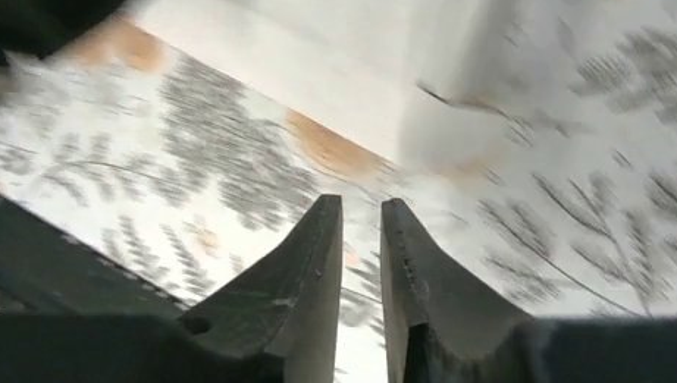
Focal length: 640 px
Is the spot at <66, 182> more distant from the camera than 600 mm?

no

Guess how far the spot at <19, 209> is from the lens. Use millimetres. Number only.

366

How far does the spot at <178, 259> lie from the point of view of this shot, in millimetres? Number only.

293

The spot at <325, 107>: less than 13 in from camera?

yes

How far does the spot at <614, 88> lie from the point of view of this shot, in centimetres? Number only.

16

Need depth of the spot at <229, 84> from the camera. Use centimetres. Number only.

25

